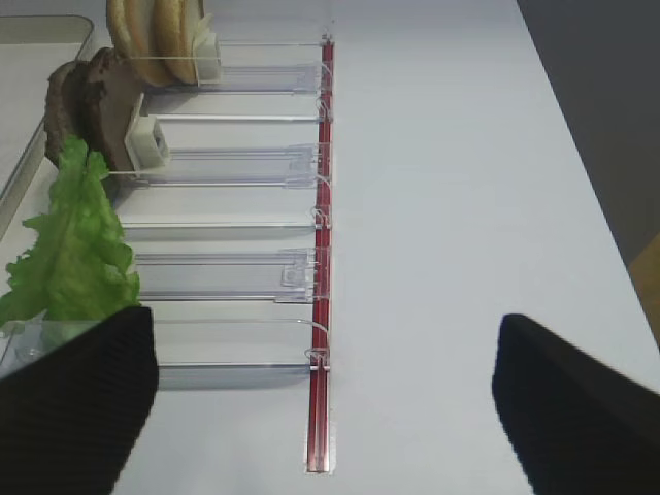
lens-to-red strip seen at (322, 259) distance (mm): 342
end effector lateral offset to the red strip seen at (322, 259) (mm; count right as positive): -6
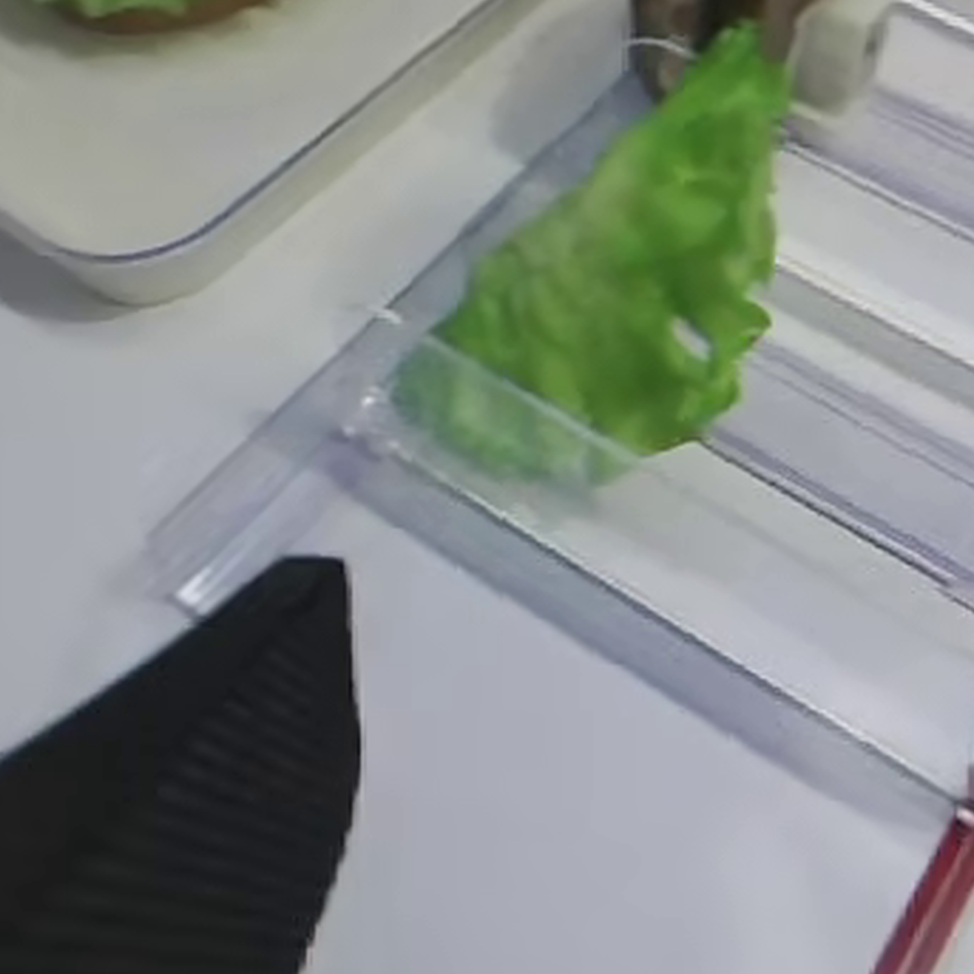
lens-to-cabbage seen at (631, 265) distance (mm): 291
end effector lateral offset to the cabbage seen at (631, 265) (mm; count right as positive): -11
